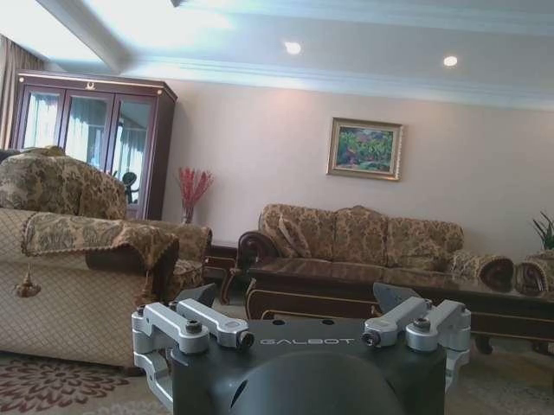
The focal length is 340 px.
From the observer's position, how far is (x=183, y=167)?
366.1 centimetres

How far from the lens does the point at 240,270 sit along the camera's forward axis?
9.057 feet

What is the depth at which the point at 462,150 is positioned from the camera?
3.577 m

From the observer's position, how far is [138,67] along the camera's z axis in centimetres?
371.9

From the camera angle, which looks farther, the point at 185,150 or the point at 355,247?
the point at 185,150

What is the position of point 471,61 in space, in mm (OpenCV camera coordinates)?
(1811, -1417, 3160)

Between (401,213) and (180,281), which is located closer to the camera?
(180,281)

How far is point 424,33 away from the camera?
2.793 meters

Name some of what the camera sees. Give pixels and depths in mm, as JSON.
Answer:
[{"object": "table", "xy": [364, 290], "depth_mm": 1575}]

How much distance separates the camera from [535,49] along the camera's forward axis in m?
2.876

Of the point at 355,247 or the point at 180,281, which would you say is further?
the point at 355,247

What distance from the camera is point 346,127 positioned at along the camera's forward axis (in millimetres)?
3616

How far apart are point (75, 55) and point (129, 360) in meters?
3.350

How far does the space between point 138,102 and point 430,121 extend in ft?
9.831

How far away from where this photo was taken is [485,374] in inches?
72.67

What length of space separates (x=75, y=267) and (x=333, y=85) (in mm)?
3141

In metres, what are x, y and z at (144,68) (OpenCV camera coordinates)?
(-1.469, -1.585, 3.717)

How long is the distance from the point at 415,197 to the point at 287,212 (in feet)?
4.512
